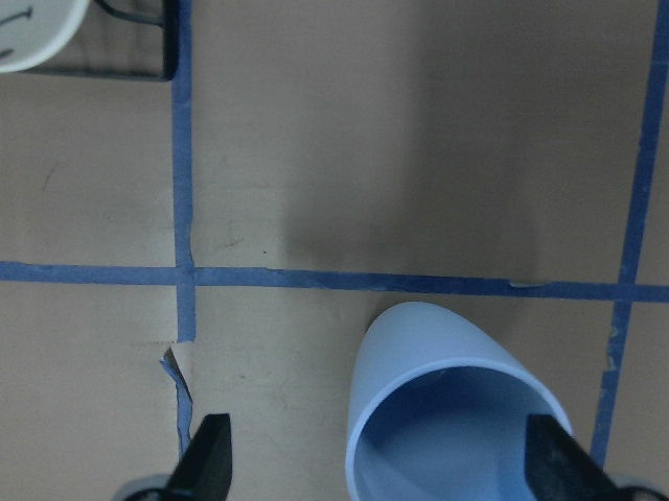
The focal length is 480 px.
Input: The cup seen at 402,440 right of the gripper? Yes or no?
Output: Yes
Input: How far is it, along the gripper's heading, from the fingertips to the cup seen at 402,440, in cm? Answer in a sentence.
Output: Projected onto the approach axis, the distance from the fingertips to the cup seen at 402,440 comes to 7.3 centimetres.
